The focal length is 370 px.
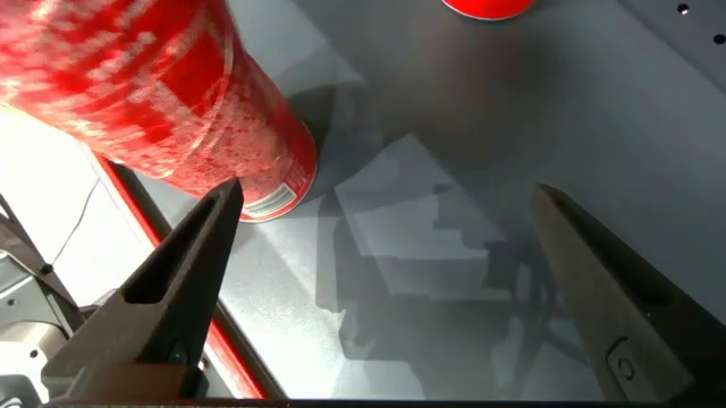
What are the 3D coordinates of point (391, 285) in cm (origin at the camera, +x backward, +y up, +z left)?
(-20.5, -4.5, -1.7)

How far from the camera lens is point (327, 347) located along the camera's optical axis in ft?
0.649

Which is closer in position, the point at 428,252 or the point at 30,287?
the point at 428,252

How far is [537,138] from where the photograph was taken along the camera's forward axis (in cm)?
22.4

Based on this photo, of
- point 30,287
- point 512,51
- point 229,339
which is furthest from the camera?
point 30,287

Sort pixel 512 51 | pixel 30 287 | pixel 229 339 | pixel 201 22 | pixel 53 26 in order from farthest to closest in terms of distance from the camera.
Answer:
pixel 30 287, pixel 512 51, pixel 229 339, pixel 201 22, pixel 53 26

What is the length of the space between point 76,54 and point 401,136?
176 mm

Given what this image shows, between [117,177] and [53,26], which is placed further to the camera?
[117,177]

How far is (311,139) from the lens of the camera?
8.42 inches

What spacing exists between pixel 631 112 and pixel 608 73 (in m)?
0.029

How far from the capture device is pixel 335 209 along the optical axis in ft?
0.708

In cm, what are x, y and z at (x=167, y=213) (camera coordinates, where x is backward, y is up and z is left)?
(-21.3, -0.5, 11.2)

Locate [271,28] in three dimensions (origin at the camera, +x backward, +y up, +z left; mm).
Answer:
(-244, 117, 59)

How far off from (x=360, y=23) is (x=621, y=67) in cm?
16.9

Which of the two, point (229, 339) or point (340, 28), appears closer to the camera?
point (229, 339)

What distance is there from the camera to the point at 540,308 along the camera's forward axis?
20.1 cm

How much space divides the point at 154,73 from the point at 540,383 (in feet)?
0.708

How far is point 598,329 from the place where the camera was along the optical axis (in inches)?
3.41

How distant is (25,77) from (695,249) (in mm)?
291

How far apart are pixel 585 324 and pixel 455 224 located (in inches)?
4.84

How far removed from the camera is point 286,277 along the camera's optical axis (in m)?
0.207

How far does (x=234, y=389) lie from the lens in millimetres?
194

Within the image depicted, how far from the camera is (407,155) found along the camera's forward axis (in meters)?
0.223
